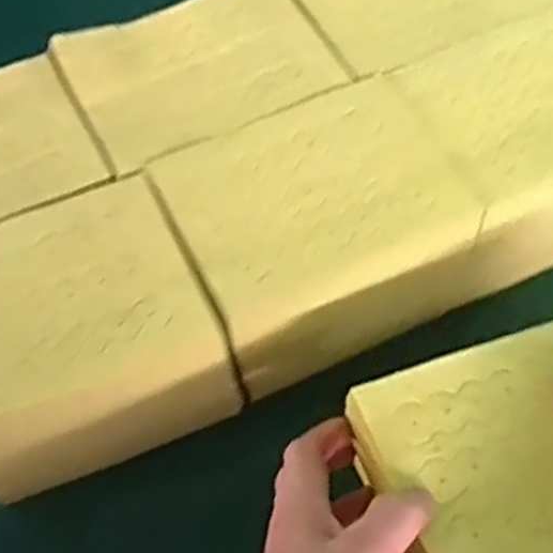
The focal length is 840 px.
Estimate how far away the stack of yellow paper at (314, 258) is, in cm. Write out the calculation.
Edges: (202, 281), (458, 168)
Real span ≈ 17.9 cm
Span in the image = √((458 - 202)² + (281 - 168)²) = 280 px
Depth = focal length × real span / span in the image = 840 × 17.9 / 280 = 53.7 cm
